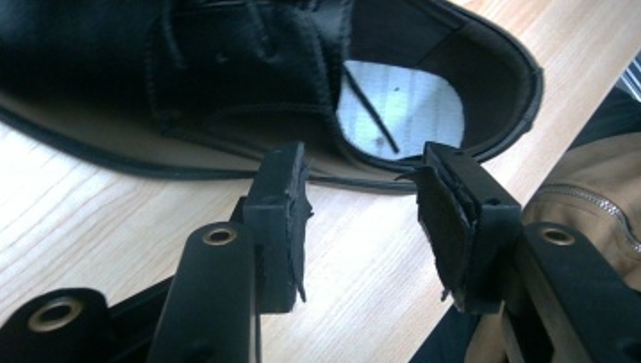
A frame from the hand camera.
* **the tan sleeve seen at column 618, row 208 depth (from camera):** 255 millimeters
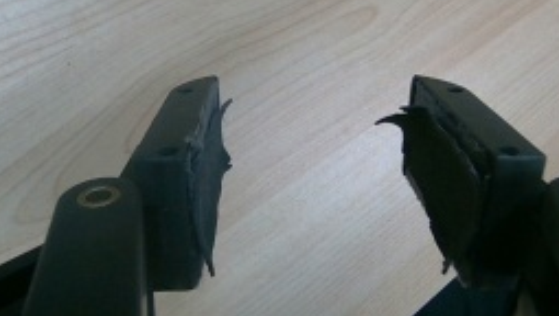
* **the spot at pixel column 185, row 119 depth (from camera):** 91 millimeters
